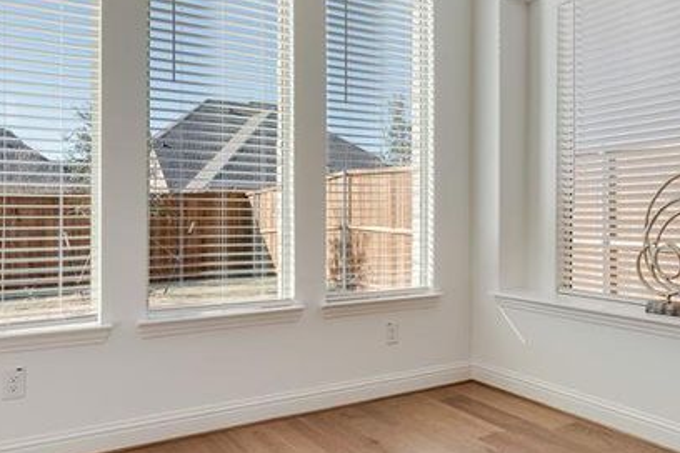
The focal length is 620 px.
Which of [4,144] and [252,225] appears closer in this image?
[4,144]

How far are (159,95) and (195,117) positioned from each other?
179mm

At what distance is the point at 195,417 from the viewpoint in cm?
289

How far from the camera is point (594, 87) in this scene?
10.2ft

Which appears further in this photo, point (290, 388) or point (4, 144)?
point (290, 388)

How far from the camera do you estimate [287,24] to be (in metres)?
3.09

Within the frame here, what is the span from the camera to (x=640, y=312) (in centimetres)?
273

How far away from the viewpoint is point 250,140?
3015 mm

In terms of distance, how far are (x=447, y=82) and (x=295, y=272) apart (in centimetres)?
143

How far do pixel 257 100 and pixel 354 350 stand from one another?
138cm

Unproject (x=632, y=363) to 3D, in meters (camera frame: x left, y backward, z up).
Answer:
(-1.34, -2.74, -0.62)

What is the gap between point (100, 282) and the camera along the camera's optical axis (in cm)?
268

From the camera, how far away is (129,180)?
2.71m

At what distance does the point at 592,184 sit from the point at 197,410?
2.23 m

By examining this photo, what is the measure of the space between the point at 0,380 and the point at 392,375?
72.7 inches

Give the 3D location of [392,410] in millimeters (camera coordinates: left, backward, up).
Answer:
(-283, -3197, -941)

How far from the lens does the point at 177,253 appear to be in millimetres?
2864

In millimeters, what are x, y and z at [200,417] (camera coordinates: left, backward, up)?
(615, -2901, -861)

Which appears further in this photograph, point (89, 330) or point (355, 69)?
point (355, 69)

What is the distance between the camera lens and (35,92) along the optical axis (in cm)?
257

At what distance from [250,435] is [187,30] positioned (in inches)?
72.8
